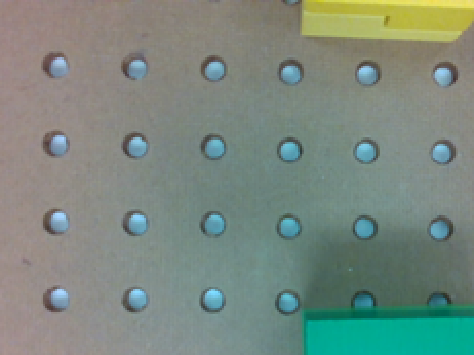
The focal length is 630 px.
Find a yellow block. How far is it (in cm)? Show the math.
Location: (370, 19)
Endpoints: (302, 20), (472, 20)
Size in the image = 472 - 302 = 170 px
Physical size ~ 5.0 cm
Depth = focal length * physical size / size in the image = 630 * 5.0 / 170 = 18.5 cm
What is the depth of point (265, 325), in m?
0.21
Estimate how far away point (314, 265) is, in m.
0.21
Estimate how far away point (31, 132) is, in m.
0.20
